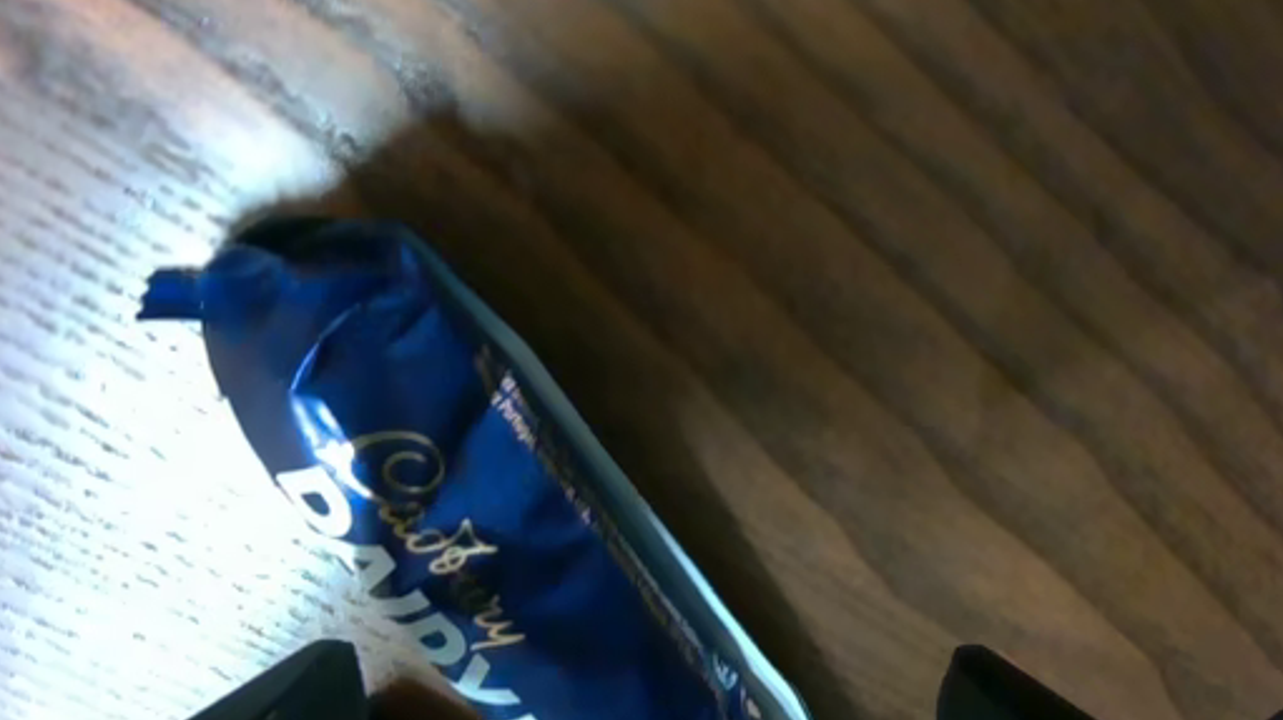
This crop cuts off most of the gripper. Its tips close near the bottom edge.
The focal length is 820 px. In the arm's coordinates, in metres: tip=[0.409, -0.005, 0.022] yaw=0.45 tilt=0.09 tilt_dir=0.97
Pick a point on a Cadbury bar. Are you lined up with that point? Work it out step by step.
Cadbury bar: at (463, 550)
Spot straight below the gripper: (631, 626)
Gap right in the image ≈ -0.020 m
Gap up in the image ≈ 0.015 m
Image right, in the arm's axes = (cos(yaw), sin(yaw)) = (cos(0.45), sin(0.45)) = (0.900, 0.435)
Image up, in the arm's axes = (-sin(yaw), cos(yaw)) = (-0.435, 0.900)
Move = gap right × image right + gap up × image up = -0.020 × (0.900, 0.435) + 0.015 × (-0.435, 0.900) = (-0.025, 0.005) m
New position = tip + move = (0.409, -0.005) + (-0.025, 0.005) = (0.384, 0.000) m
Distance to move = √((-0.025)² + 0.005²) = 0.025 m
Lined up (within 0.02 m)? 0.025 ≥ 0.02, so no
